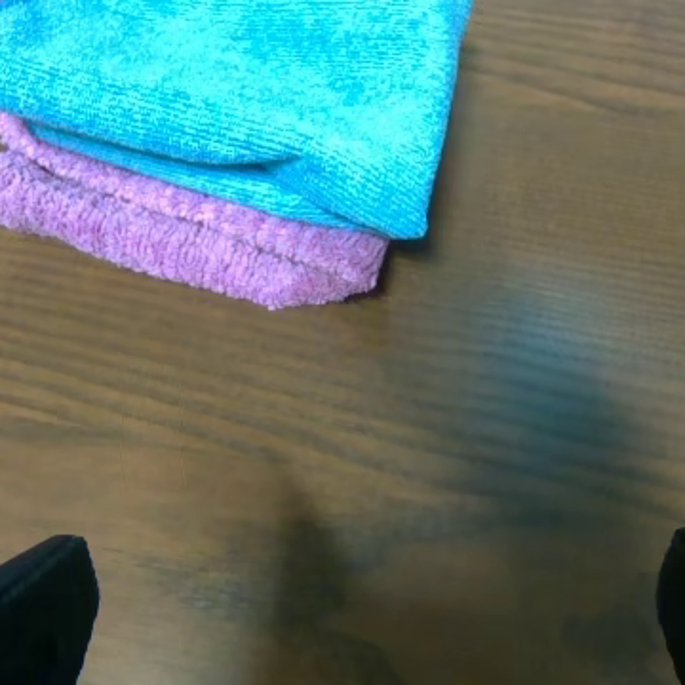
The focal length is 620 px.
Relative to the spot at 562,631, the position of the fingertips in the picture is higher.
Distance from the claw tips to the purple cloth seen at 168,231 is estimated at 0.156 m.
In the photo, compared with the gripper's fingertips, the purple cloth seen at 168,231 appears higher.
